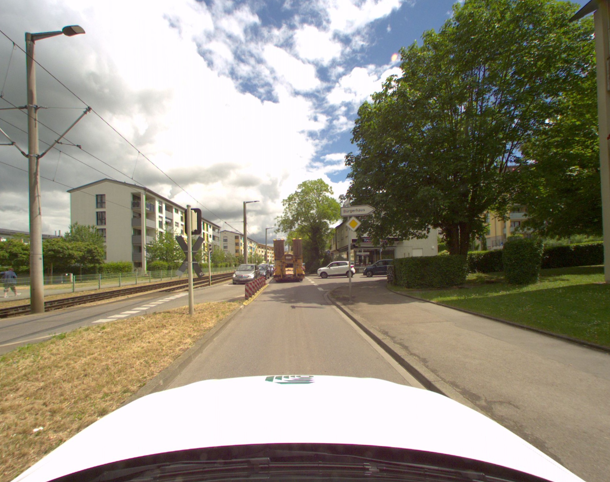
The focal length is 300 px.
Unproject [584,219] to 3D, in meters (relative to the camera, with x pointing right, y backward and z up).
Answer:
(13.92, -16.00, 1.02)

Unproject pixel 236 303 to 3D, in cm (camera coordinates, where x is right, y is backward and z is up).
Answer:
(-243, -1024, -218)

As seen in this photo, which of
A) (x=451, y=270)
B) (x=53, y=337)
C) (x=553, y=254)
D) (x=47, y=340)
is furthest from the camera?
(x=553, y=254)

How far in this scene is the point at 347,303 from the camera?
10325mm

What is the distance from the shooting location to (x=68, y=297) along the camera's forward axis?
15.9m

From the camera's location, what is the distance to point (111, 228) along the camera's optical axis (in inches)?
1798

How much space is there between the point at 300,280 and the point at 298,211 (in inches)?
598

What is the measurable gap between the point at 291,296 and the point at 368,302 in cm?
427

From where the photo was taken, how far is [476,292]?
1066 centimetres

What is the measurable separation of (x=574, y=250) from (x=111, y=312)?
2714cm

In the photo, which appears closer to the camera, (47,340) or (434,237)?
(47,340)

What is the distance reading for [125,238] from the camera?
150 feet

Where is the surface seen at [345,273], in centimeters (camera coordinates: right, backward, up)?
(367, -2792, -298)

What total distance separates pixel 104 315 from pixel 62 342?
3.94 metres

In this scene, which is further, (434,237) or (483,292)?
(434,237)

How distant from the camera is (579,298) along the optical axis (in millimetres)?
8065

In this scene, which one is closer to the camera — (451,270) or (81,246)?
(451,270)

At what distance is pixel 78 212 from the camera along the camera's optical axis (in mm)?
45734

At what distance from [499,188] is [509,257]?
2931 millimetres

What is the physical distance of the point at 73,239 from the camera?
115ft

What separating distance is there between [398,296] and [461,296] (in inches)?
96.9

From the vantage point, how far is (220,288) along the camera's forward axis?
18.9 m

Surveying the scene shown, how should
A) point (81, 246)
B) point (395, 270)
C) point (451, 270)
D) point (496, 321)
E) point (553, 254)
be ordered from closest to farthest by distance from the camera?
point (496, 321) → point (451, 270) → point (395, 270) → point (553, 254) → point (81, 246)
